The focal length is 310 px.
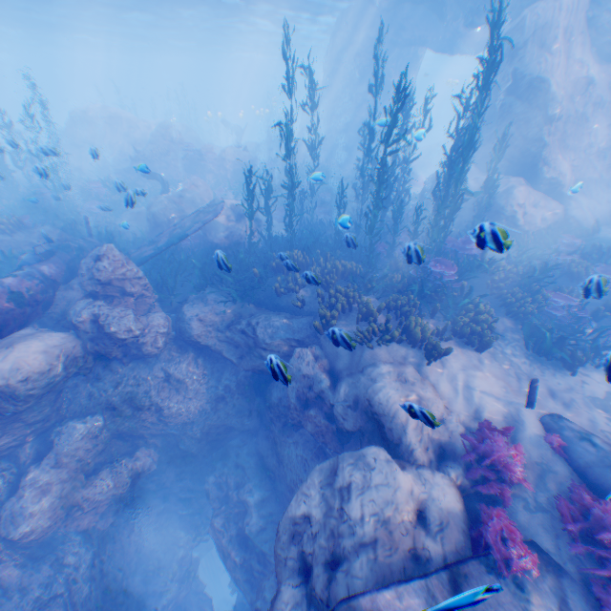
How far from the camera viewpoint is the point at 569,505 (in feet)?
17.7

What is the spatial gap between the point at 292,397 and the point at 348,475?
10.2ft

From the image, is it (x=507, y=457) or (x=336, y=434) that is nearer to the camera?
(x=507, y=457)

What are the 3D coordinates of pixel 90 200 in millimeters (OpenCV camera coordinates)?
(-13631, -6680, 19344)

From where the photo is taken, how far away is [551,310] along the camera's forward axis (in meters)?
10.4

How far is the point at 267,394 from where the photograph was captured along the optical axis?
35.0 feet

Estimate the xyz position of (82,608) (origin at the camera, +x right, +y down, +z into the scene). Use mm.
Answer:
(-5872, 7984, 8047)

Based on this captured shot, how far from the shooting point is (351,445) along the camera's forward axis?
27.1ft

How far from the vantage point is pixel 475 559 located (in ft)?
15.8

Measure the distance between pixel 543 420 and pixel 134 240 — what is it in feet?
56.8

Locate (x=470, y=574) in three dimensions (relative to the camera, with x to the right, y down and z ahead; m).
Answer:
(2.49, 4.06, 4.61)

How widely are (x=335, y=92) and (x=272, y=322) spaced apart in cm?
2983

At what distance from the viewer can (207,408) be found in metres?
10.9

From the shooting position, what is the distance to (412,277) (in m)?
11.4

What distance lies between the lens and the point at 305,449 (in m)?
9.32

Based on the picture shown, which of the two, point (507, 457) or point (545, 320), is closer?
point (507, 457)

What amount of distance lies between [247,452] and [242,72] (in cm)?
7177

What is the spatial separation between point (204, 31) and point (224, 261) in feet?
137

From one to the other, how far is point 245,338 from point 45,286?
6.14m

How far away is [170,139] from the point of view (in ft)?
78.6

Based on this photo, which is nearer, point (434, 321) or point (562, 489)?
point (562, 489)

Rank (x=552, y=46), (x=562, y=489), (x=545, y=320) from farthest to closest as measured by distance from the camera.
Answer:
(x=552, y=46)
(x=545, y=320)
(x=562, y=489)

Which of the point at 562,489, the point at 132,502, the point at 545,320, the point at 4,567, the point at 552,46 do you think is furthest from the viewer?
the point at 552,46
